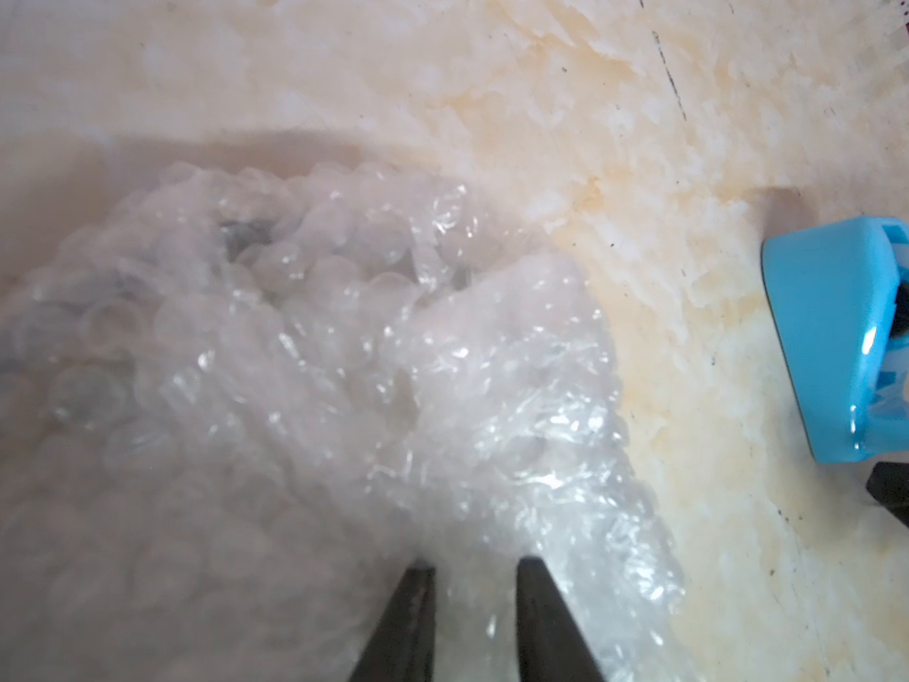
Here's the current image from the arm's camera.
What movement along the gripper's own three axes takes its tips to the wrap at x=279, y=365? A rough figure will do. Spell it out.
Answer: three centimetres left; five centimetres up; one centimetre forward
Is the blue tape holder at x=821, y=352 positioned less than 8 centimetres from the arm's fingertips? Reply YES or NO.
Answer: NO
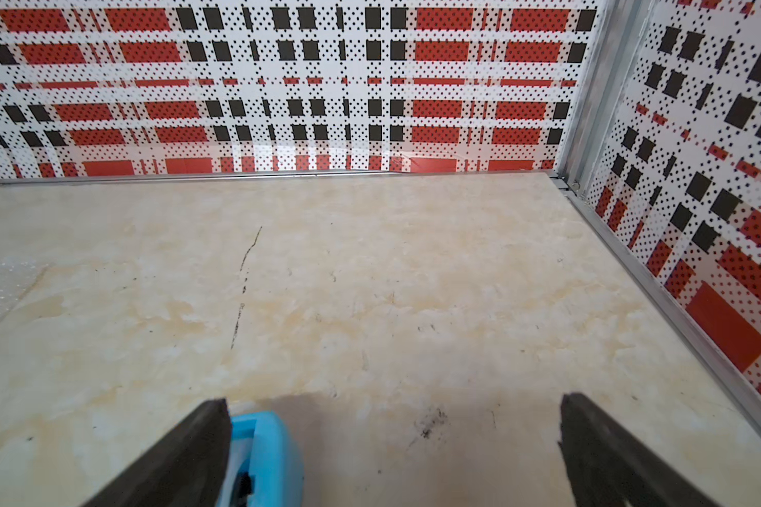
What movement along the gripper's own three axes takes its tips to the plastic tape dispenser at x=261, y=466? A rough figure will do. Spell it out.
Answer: six centimetres left; eight centimetres down; four centimetres forward
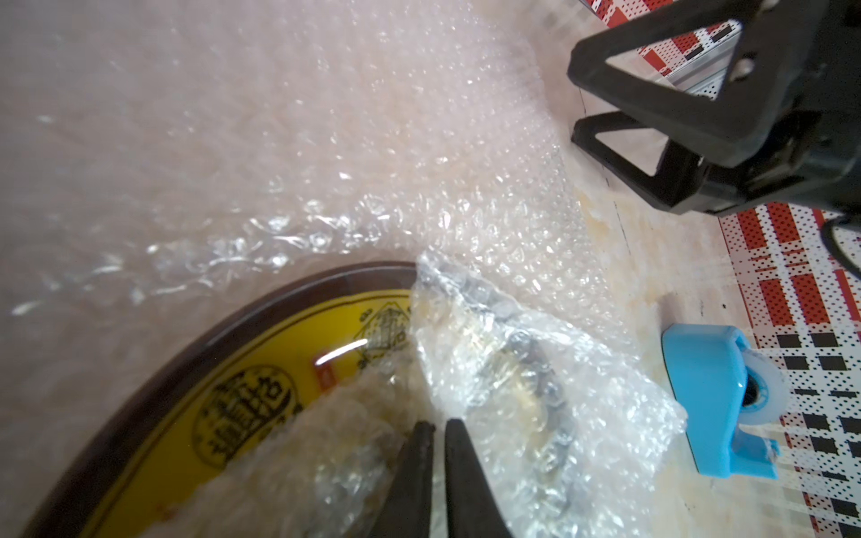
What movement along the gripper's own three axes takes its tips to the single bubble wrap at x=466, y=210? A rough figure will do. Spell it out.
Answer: two centimetres right; five centimetres up; seven centimetres forward
